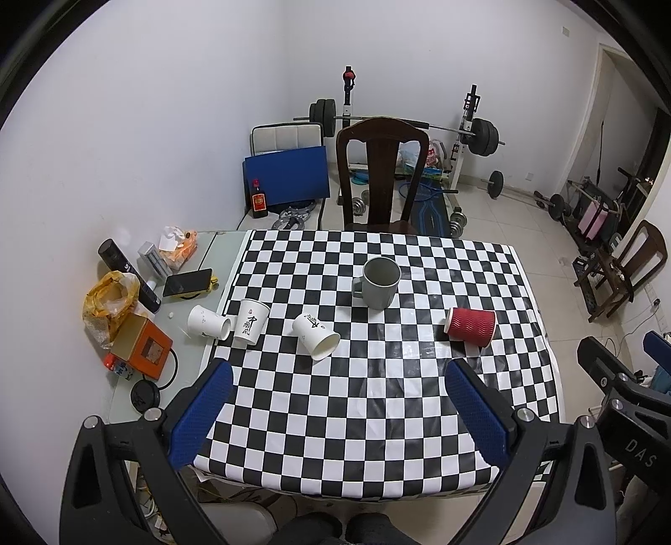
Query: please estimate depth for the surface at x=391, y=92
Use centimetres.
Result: 169.7 cm.
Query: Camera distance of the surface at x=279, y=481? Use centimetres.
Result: 36.9 cm.
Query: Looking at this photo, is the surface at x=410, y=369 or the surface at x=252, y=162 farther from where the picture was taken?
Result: The surface at x=252, y=162.
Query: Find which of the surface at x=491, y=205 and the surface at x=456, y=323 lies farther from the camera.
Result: The surface at x=491, y=205.
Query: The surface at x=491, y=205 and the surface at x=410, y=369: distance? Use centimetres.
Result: 230.8 cm.
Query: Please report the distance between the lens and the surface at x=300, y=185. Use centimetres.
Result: 128.0 cm.
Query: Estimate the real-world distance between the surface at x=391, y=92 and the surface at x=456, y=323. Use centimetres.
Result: 208.2 cm.
